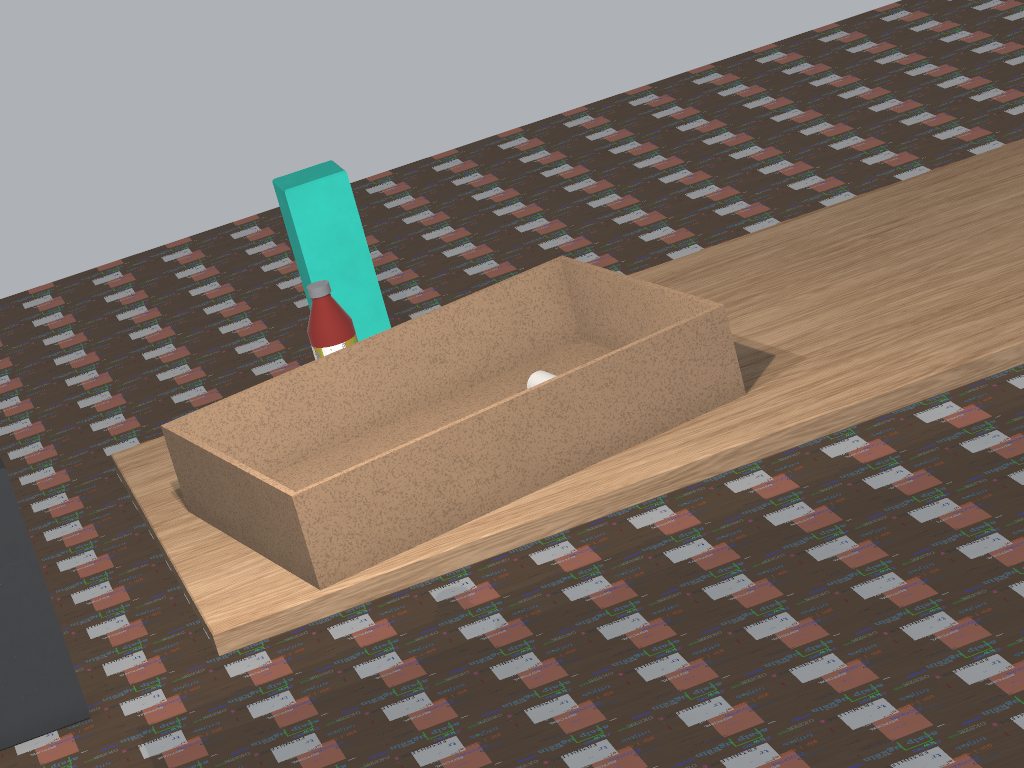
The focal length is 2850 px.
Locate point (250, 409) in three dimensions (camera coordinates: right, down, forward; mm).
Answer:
(-331, 32, 3607)

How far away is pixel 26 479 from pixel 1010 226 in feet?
10.532

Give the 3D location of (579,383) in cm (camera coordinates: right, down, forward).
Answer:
(8.0, -0.1, 337.2)

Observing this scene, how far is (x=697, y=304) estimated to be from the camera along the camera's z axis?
349.2cm

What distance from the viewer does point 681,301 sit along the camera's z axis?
11.566 ft

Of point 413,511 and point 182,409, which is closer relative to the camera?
point 413,511

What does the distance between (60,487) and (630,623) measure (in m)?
1.859

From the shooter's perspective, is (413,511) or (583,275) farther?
(583,275)

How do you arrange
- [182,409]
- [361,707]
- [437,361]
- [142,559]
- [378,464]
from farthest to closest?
1. [182,409]
2. [142,559]
3. [361,707]
4. [437,361]
5. [378,464]

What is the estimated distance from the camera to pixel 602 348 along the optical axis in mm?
3767

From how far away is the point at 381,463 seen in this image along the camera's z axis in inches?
128.54

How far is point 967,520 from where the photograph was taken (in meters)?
5.001

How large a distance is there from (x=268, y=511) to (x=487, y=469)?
260 mm

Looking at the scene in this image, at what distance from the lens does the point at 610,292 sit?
12.103 ft

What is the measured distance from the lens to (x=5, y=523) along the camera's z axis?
5.012 metres

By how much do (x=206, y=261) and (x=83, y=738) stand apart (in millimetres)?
2837

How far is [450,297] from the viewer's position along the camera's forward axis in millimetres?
6917

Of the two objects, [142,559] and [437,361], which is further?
[142,559]

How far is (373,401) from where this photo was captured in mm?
3689

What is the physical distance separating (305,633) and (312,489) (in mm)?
2075

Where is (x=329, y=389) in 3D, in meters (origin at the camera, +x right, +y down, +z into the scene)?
(-0.234, 0.007, 3.655)

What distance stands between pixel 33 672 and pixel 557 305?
171.2 centimetres

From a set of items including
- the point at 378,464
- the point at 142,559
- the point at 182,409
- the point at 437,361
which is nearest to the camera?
the point at 378,464
